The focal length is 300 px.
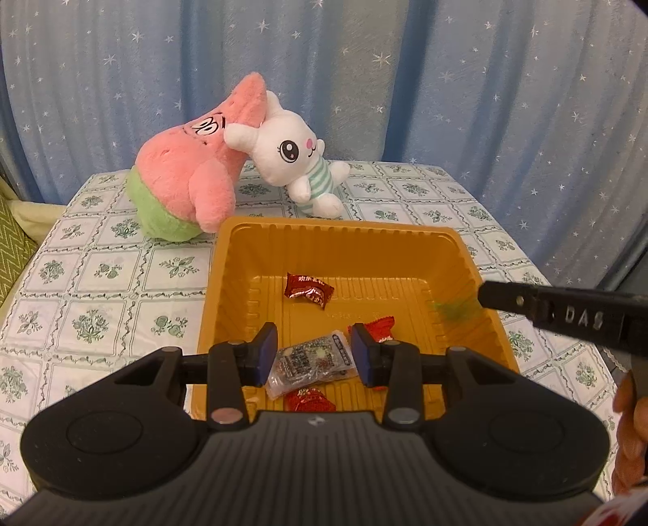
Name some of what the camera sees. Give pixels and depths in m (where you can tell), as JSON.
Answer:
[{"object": "white bunny plush", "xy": [293, 161], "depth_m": 0.362}, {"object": "orange tray", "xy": [462, 259], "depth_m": 0.308}, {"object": "clear dark-printed snack packet", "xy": [312, 359]}, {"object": "pink starfish plush", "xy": [190, 178], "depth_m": 0.306}]

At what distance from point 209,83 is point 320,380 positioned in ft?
2.247

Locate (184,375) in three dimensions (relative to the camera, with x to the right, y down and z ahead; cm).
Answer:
(-4.3, 3.9, 8.6)

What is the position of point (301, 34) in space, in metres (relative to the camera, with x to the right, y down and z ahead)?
(-0.030, -0.462, 0.507)

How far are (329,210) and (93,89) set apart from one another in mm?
716

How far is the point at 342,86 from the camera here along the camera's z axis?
20.86 inches

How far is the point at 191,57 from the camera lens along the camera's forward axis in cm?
56.4

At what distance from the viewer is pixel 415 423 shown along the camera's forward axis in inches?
2.26

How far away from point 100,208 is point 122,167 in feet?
1.194

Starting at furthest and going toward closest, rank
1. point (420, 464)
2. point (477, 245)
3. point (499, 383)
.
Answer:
point (477, 245) → point (499, 383) → point (420, 464)

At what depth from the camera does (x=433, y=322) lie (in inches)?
12.58

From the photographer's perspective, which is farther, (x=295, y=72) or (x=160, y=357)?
(x=295, y=72)

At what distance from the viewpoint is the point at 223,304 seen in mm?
242

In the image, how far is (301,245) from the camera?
321mm

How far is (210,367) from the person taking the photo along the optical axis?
0.266 feet

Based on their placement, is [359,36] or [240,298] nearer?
[240,298]

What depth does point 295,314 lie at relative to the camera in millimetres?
308

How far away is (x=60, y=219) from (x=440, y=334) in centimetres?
59.5
